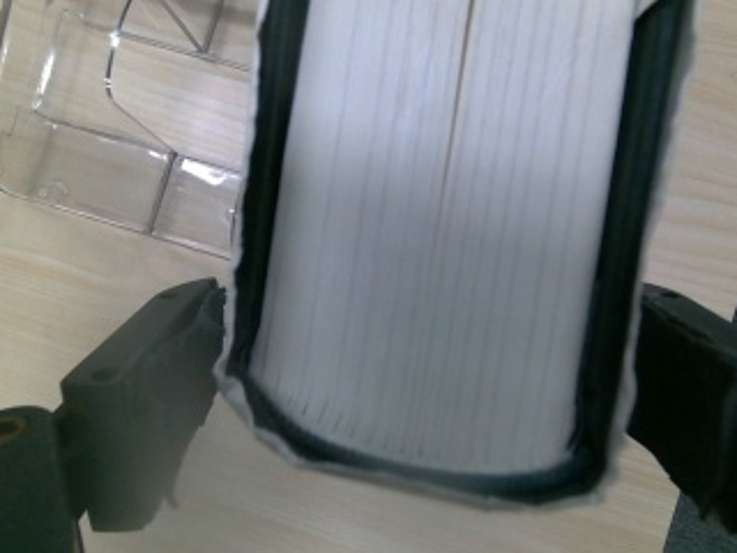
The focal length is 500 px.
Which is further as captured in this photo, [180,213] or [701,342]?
[180,213]

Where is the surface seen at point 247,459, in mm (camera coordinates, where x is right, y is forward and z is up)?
(-64, 265, -97)

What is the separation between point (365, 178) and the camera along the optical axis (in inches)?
2.74

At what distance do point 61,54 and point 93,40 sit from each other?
0.064 ft

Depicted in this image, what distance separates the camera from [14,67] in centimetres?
27.2

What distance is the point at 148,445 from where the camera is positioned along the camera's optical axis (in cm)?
6.9

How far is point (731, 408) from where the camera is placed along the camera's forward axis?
6.8cm

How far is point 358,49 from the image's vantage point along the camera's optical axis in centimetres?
6.9

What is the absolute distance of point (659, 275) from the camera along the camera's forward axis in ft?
0.860

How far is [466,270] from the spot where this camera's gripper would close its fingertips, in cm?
4.4

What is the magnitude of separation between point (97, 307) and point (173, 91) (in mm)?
124

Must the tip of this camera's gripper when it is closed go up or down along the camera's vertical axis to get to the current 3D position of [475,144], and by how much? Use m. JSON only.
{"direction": "up", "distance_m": 0.024}

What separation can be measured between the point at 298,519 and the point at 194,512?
56mm

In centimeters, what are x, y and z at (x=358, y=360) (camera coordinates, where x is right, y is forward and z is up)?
(-0.1, 7.2, -1.2)

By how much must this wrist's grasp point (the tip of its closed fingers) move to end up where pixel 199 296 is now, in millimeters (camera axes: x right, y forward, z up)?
(-38, -25, 3)

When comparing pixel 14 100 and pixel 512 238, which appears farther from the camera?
pixel 14 100

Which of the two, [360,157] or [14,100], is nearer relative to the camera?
[360,157]

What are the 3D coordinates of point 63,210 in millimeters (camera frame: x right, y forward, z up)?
(-166, 270, 36)

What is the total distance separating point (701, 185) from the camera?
0.262 m

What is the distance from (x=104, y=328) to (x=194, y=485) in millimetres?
97

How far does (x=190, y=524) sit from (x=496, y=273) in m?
0.262

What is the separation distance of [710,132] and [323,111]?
0.273 meters

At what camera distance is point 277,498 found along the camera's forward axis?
0.264 metres

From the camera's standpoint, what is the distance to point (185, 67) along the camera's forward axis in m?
0.269

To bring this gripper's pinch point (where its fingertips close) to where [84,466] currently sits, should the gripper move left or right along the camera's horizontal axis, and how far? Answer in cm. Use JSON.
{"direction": "left", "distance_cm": 4.6}
